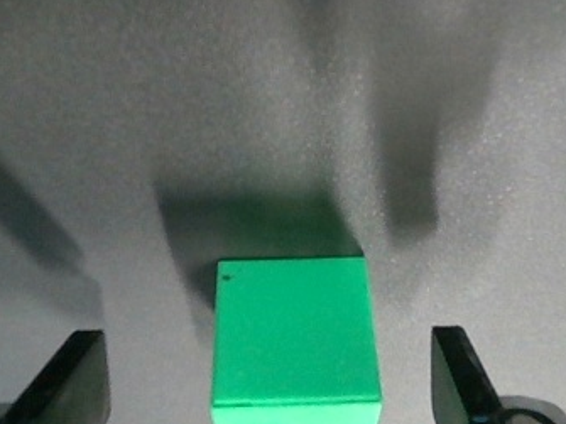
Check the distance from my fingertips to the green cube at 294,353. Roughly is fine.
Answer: approx. 0.03 m
